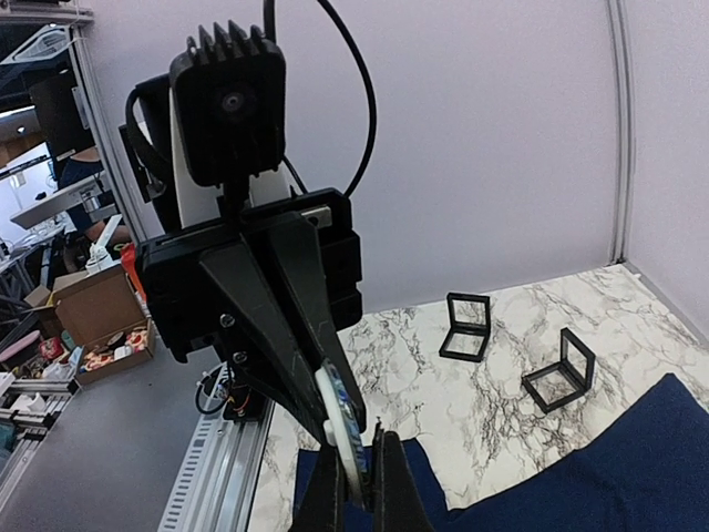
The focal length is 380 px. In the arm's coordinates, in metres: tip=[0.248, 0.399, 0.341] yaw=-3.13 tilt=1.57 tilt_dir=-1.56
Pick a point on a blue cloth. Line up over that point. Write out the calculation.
Blue cloth: pixel (638, 479)
Going straight down, the gripper lands at: (349, 457)
Error right in the picture ≈ 0.273 m
Error up in the picture ≈ 0.094 m, after correcting for the viewing angle (in raw pixels, the point is below the landing spot)
Picture right, in the arm's axes = (cos(yaw), sin(yaw)) = (cos(-3.13), sin(-3.13)) = (-1.000, -0.012)
Picture up, in the arm's axes = (-sin(yaw), cos(yaw)) = (0.012, -1.000)
Move = error right × picture right + error up × picture up = 0.273 × (-1.000, -0.012) + 0.094 × (0.012, -1.000) = (-0.272, -0.097) m
New position = tip + move = (0.248, 0.399) + (-0.272, -0.097) = (-0.024, 0.302) m
Distance to move = √((-0.272)² + (-0.097)²) = 0.289 m
Already lined up (within 0.02 m)? 0.289 ≥ 0.02, so no
